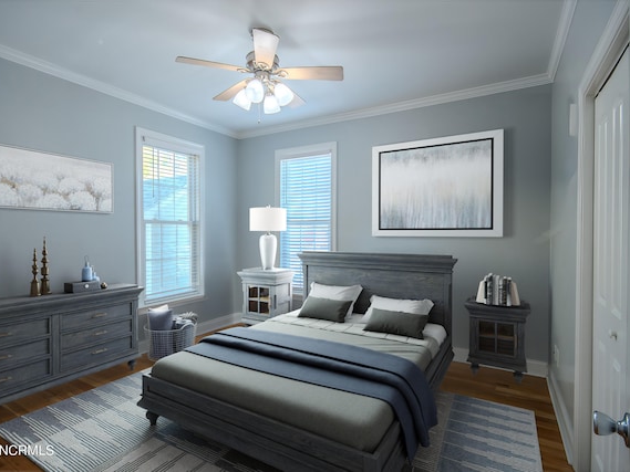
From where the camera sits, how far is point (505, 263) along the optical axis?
350 cm

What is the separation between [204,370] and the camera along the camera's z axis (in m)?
2.24

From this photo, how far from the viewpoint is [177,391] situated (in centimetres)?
226

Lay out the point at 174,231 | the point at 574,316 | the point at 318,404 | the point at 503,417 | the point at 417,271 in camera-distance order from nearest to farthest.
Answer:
the point at 318,404
the point at 574,316
the point at 503,417
the point at 417,271
the point at 174,231

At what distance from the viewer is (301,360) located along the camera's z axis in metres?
2.30

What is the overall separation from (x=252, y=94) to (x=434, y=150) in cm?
220

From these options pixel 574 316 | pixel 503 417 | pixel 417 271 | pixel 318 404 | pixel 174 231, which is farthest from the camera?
pixel 174 231

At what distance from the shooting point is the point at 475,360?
331 centimetres

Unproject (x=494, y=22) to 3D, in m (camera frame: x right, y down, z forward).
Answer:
(1.29, -1.54, 2.52)

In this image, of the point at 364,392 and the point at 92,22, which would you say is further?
the point at 92,22

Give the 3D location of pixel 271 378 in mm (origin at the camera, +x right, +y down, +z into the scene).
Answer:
(-266, 874, 2114)

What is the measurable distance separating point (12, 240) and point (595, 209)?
4.25m

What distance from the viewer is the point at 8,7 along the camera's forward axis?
2.29 metres

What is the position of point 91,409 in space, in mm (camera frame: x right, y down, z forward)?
(-1738, 1350, 2658)

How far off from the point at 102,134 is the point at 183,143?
0.99m

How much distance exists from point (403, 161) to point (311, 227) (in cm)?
146

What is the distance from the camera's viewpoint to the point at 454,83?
349cm

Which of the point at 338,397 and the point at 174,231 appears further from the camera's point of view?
the point at 174,231

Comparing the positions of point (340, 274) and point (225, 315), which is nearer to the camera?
point (340, 274)

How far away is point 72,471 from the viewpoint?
199cm

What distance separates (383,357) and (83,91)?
3719mm

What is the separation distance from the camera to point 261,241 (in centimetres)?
438

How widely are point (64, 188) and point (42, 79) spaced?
38.9 inches
